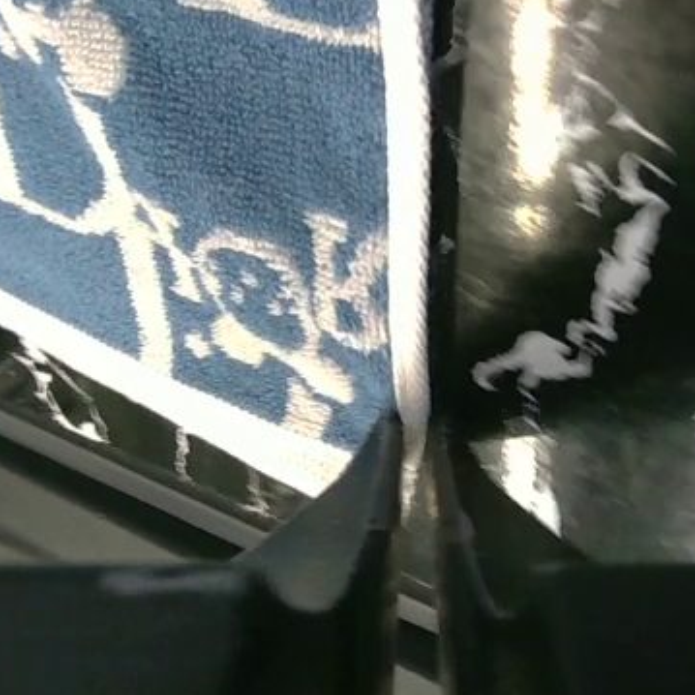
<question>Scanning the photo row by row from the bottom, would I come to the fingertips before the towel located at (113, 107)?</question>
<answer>yes</answer>
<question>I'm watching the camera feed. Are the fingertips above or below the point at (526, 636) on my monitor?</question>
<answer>above</answer>
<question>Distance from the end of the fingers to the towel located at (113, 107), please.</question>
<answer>3.3 in</answer>
